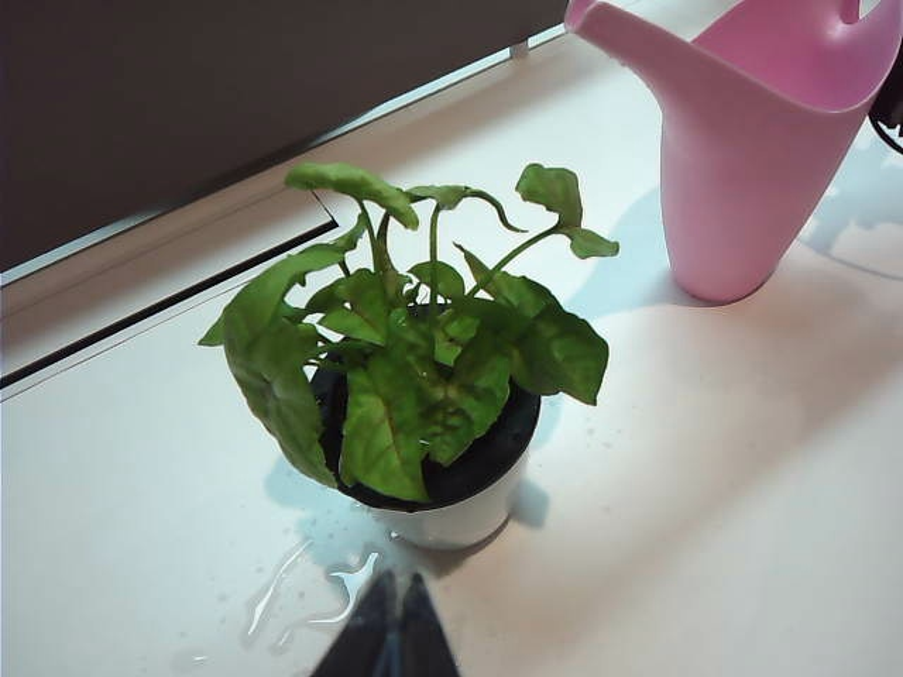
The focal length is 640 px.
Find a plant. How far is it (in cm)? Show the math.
Pixel: (428, 373)
Edge pixels: (206, 332), (596, 332)
Size in pixels = 596 − 206 = 390 px
Actual size ≈ 17.3 cm
Depth = focal length × actual size ÷ size in pixels = 640 × 17.3 ÷ 390 = 28.4 cm
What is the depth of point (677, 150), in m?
0.392
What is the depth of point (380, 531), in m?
0.446
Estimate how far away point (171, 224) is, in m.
0.680
